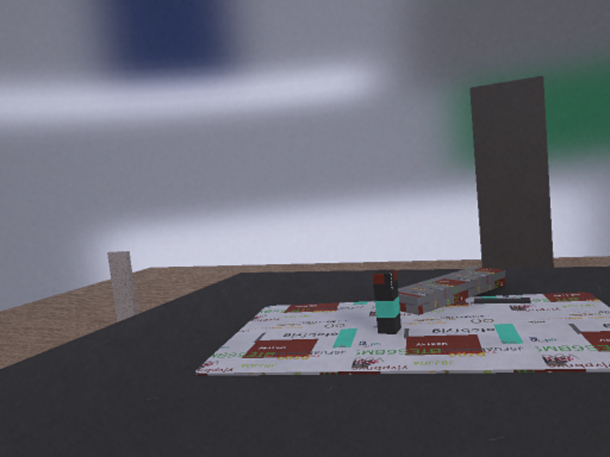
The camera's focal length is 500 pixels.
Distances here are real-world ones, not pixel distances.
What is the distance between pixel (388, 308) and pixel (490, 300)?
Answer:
~185 millimeters
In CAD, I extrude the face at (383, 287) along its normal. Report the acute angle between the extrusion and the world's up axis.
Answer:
~90 degrees
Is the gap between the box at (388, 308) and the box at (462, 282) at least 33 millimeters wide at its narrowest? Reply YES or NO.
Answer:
YES
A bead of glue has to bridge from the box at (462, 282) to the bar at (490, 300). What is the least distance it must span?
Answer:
~15 millimeters
